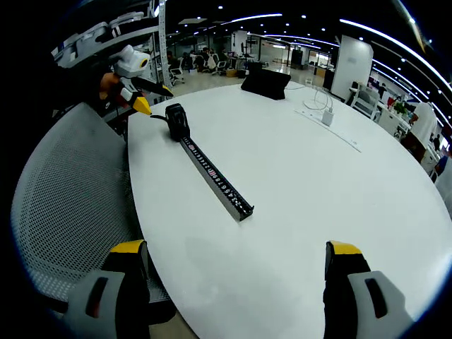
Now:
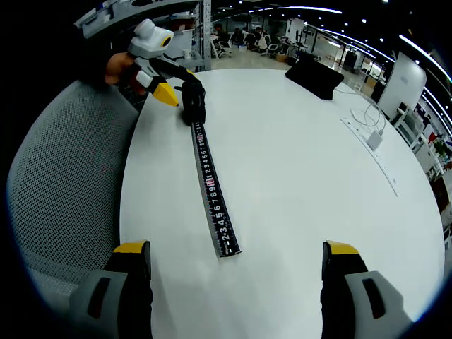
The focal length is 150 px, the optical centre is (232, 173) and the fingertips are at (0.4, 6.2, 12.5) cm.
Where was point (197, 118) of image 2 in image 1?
[183, 134]
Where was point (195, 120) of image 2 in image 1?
[183, 136]
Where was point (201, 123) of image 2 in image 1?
[188, 137]
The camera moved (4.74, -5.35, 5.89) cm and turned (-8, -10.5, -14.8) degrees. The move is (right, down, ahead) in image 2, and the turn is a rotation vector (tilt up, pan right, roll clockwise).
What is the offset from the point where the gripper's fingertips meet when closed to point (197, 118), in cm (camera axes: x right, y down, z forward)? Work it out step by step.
Same point in image 1: (183, 134)
Lens distortion: small
Without the rotation = (183, 134) rotated by (8, 10.5, 14.8) degrees = (224, 105)
Disparity in x = 224 - 197 = 27 px
Pixels from centre = 224 - 232 = -8 px
Depth = (focal length * move right - pixels from centre * move ahead) / disparity = (150 * 4.74 - (-8) * 5.89) / 27 = (711 - (-47.12)) / 27 = 758.12 / 27 = 28.1 cm
Right of the camera: about -7.0 cm
Down from the camera: about -11.0 cm
Offset = (right, down, depth) - fingertips = (-7.0, -11.0, 28.1) - (0.4, 6.2, 12.5) = (-7.4, -17.2, 15.6) cm
Between the fingers? no
